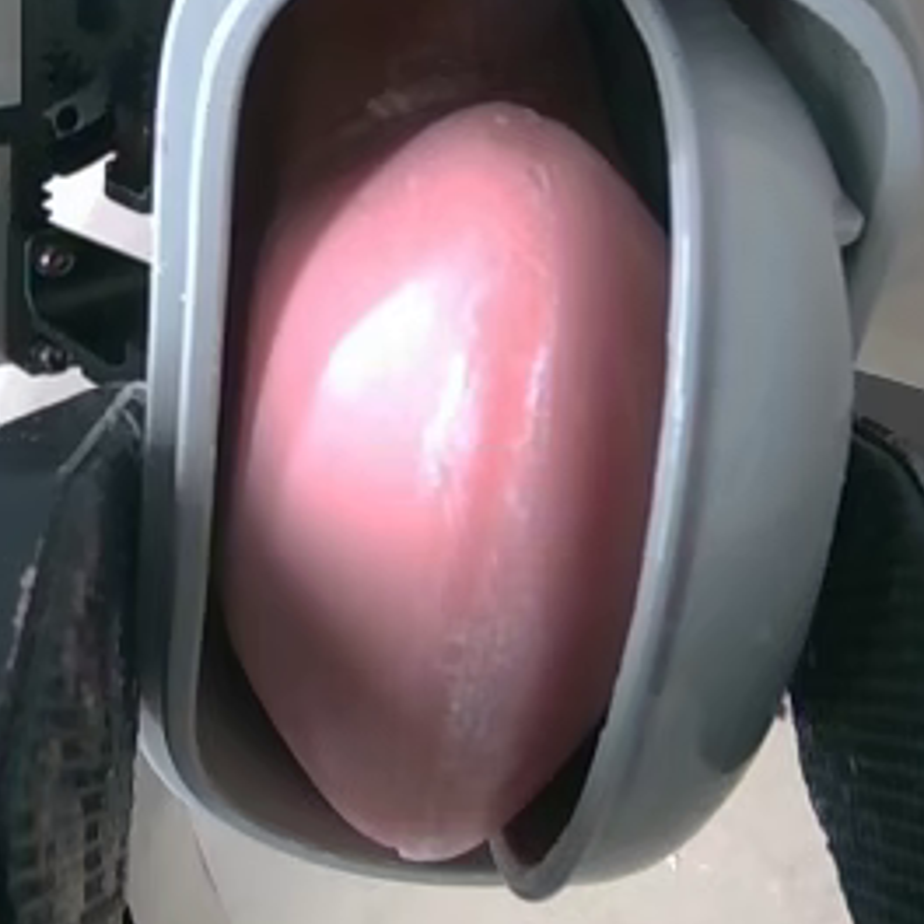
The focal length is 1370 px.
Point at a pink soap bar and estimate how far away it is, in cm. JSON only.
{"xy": [435, 512], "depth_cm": 6.6}
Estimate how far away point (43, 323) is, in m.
0.174
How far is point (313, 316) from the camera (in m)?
0.071
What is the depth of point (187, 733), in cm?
8.1
